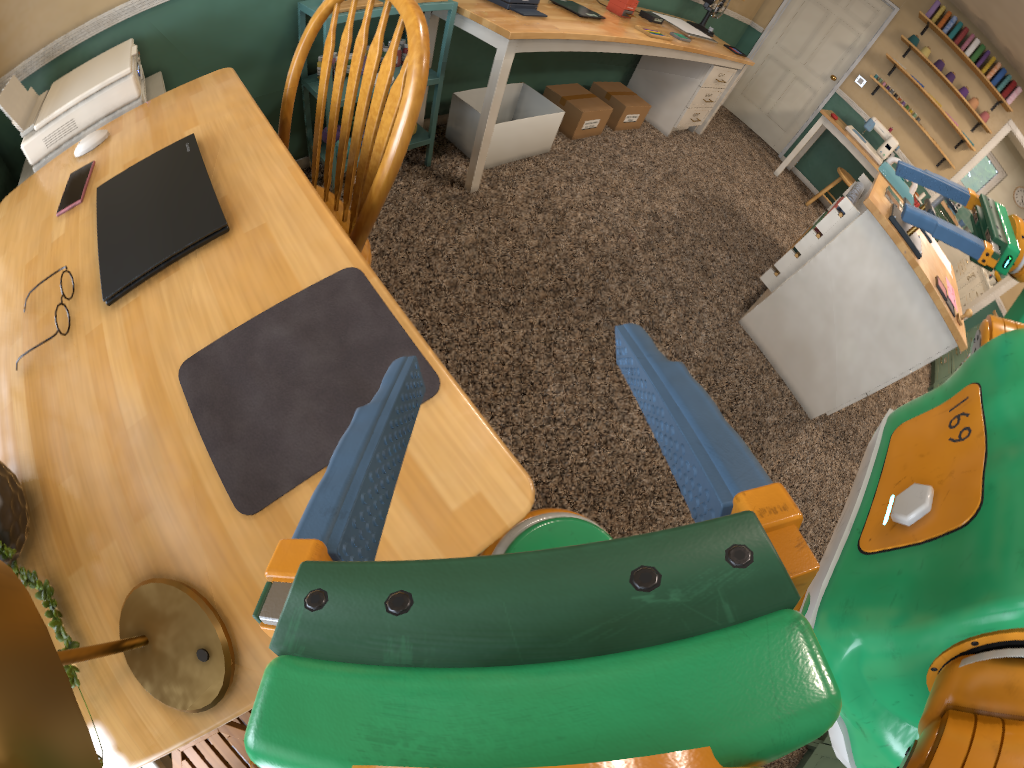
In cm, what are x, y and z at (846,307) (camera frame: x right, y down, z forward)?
(133.2, -30.5, 124.8)

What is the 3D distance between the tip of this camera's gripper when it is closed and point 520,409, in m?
1.133

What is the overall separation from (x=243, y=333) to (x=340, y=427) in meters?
0.175

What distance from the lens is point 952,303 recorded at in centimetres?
91.2

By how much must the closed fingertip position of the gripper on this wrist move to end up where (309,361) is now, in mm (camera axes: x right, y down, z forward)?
(-231, -15, 260)

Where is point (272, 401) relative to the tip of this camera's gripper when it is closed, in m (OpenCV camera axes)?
(-0.264, 0.030, 0.231)

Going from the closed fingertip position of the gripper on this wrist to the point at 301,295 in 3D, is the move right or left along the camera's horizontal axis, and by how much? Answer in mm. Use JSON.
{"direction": "left", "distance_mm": 262}

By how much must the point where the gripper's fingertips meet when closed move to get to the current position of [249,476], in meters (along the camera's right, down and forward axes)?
(-0.275, 0.107, 0.195)

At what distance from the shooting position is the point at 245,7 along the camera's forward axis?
71.7 centimetres

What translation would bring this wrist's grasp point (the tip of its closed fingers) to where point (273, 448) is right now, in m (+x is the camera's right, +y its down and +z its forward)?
(-0.253, 0.078, 0.213)

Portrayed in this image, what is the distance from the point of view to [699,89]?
1950 millimetres

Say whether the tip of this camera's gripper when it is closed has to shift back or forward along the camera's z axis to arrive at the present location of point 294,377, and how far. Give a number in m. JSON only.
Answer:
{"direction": "forward", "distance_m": 0.248}

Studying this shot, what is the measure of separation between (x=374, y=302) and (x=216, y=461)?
0.862ft

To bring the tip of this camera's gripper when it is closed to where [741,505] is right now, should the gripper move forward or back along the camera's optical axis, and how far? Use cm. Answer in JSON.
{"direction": "back", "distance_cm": 9.7}

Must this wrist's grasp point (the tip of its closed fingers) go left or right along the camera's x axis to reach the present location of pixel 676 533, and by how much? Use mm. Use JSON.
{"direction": "right", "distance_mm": 24}

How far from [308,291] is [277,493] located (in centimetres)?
24.6

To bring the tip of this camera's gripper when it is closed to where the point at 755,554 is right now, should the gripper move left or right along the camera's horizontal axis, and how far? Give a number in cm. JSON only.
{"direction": "right", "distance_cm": 3.5}

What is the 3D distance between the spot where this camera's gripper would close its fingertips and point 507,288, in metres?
1.342

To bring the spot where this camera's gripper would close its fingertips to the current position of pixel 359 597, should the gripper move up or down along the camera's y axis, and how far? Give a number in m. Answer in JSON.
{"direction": "down", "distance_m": 0.044}

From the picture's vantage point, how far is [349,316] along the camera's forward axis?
0.461 m
